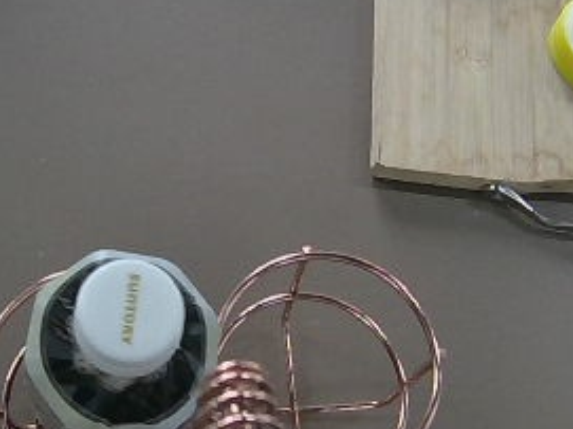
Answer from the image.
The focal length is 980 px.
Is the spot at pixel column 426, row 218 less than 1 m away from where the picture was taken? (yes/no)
yes
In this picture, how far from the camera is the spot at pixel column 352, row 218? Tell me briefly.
The distance from the camera to the spot at pixel column 352, row 218 is 0.522 m.
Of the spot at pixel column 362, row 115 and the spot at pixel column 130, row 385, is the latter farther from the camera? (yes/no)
no
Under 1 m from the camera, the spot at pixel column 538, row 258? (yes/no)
yes
